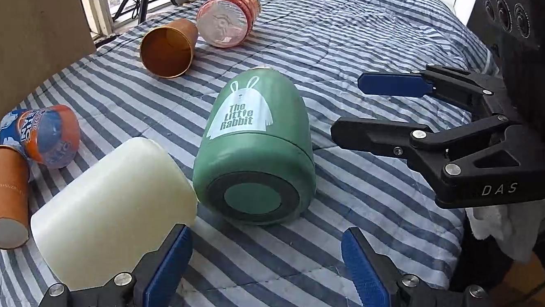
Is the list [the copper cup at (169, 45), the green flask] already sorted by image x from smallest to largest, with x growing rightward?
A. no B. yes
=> B. yes
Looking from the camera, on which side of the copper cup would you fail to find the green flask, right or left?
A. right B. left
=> B. left
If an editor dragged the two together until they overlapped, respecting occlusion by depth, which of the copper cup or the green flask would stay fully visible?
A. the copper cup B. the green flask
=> B. the green flask
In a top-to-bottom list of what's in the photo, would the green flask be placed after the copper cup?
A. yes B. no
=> A. yes
